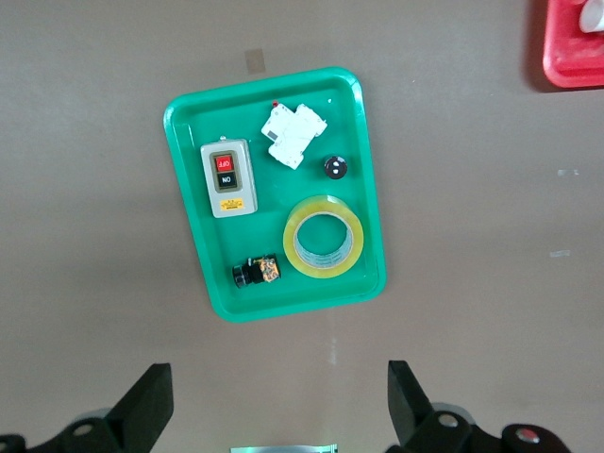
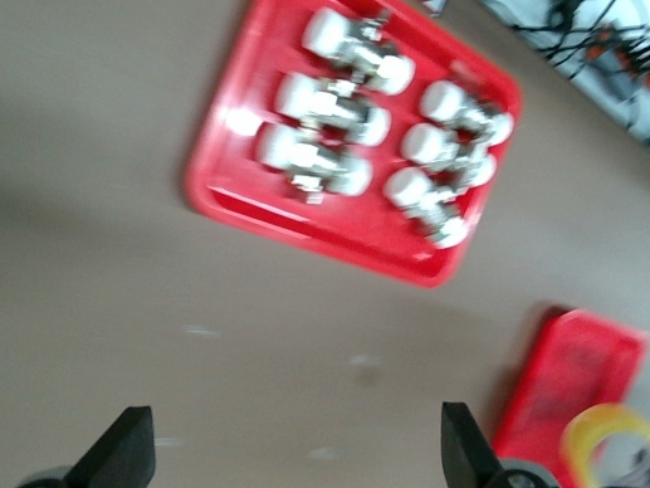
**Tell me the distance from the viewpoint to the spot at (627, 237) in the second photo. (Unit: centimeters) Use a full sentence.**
The spot at (627, 237) in the second photo appears at a camera distance of 78.1 cm.

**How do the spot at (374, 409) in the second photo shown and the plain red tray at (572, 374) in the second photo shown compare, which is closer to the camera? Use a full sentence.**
Of the plain red tray at (572, 374) in the second photo shown and the spot at (374, 409) in the second photo shown, the one nearer the lens is the spot at (374, 409) in the second photo shown.

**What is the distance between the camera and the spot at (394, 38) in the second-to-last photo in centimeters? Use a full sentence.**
The photo places the spot at (394, 38) in the second-to-last photo at a depth of 47.9 cm.

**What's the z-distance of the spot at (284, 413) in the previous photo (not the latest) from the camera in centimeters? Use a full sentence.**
The depth of the spot at (284, 413) in the previous photo (not the latest) is 63.6 cm.

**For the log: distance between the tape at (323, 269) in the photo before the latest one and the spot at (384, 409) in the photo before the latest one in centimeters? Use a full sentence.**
The tape at (323, 269) in the photo before the latest one and the spot at (384, 409) in the photo before the latest one are 30.6 cm apart.

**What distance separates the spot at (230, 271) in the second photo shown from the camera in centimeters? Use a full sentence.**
The z-distance from the camera to the spot at (230, 271) in the second photo shown is 49.9 cm.

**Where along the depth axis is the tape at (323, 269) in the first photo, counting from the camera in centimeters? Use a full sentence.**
The tape at (323, 269) in the first photo is at a depth of 51.7 cm.

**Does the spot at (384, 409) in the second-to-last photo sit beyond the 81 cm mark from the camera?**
no

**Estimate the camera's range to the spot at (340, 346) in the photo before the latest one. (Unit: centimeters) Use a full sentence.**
From where the picture was taken, the spot at (340, 346) in the photo before the latest one is about 60.2 cm away.

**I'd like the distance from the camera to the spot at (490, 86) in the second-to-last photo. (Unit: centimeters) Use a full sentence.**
The distance from the camera to the spot at (490, 86) in the second-to-last photo is 49.7 cm.

